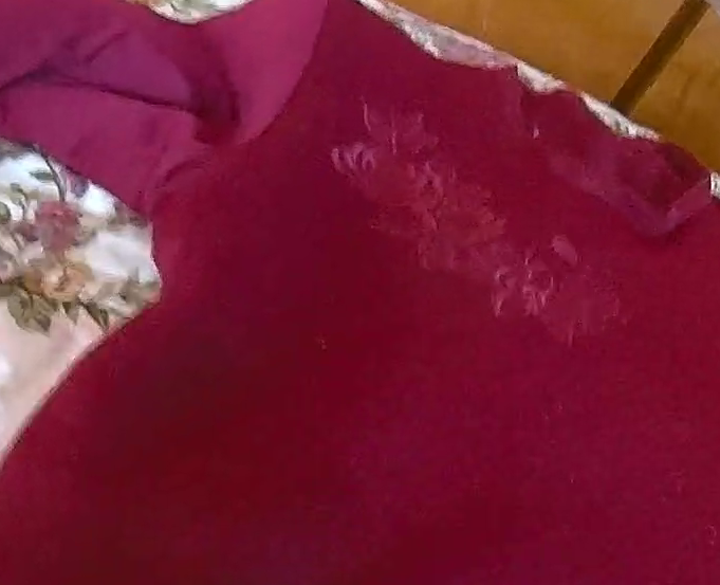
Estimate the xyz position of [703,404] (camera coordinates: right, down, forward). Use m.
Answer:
(0.134, 0.038, 0.228)

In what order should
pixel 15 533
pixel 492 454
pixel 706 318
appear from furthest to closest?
pixel 706 318 → pixel 492 454 → pixel 15 533

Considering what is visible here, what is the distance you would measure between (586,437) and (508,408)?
2.9 centimetres

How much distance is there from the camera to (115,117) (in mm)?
220

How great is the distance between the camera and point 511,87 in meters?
0.34

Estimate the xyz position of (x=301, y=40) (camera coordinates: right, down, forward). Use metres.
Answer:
(-0.024, -0.109, 0.265)

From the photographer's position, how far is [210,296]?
18.2 centimetres

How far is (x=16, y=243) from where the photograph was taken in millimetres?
185

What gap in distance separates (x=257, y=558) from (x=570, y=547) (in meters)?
0.09

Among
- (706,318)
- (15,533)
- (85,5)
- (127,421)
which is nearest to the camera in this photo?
(15,533)

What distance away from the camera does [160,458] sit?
14.4cm

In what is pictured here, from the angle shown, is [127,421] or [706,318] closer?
[127,421]

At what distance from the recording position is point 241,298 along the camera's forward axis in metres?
0.18

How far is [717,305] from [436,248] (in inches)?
5.99

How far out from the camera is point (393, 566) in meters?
0.14

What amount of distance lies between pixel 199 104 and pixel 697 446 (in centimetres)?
22.2

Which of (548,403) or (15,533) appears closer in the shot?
(15,533)

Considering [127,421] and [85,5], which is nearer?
[127,421]

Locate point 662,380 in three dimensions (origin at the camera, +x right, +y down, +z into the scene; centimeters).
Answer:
(11.5, 2.9, 22.9)

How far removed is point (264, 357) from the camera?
17.4 centimetres

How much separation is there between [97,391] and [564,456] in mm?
133

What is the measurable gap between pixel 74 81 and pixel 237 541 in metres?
0.18

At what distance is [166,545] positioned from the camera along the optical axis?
0.13 m
